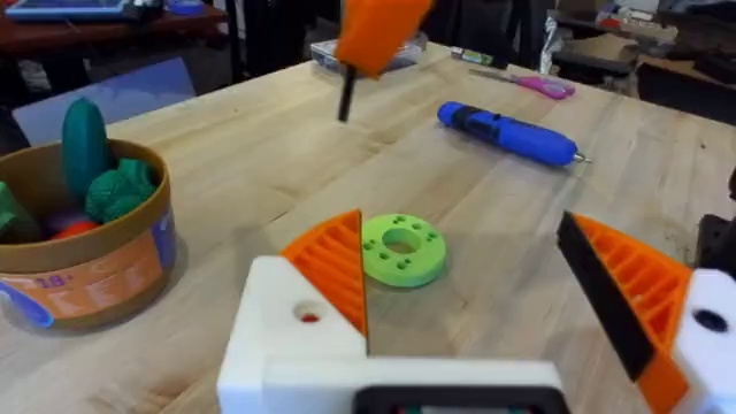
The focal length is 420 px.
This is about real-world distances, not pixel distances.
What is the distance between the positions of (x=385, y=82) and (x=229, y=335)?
1.957 ft

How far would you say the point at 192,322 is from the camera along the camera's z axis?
335 mm

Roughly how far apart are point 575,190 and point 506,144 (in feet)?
0.364

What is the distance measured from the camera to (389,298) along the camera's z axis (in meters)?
0.373

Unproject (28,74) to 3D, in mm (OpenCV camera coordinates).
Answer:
(-1820, -741, 2262)

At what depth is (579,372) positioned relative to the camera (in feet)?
1.082

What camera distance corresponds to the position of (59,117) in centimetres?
129.1

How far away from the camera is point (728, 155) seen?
2.194 ft

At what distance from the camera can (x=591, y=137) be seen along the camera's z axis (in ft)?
2.231

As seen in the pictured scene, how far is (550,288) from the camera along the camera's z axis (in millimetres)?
400

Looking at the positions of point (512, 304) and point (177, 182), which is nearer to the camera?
point (512, 304)

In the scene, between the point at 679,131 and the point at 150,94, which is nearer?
the point at 679,131

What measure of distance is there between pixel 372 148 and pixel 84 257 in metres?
0.388

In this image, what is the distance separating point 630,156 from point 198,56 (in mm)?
3264

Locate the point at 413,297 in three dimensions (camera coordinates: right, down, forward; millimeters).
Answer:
(44, 78, 377)

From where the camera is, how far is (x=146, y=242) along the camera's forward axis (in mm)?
306

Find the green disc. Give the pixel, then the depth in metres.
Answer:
(401,248), 0.422 metres

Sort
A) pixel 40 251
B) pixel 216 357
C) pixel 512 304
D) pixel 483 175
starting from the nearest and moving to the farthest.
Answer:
1. pixel 40 251
2. pixel 216 357
3. pixel 512 304
4. pixel 483 175
